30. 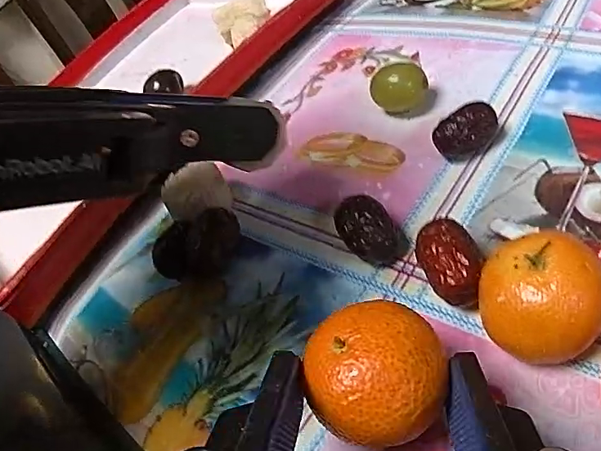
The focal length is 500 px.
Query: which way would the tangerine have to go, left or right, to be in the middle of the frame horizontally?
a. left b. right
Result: a
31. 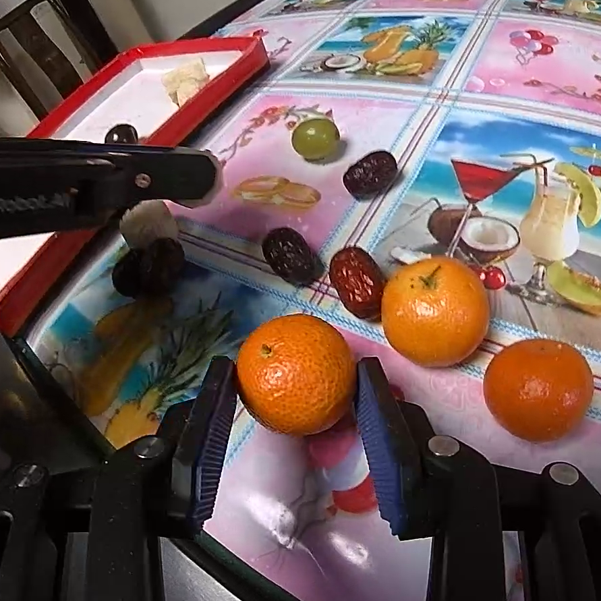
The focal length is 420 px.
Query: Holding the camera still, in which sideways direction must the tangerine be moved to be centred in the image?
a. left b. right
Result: a
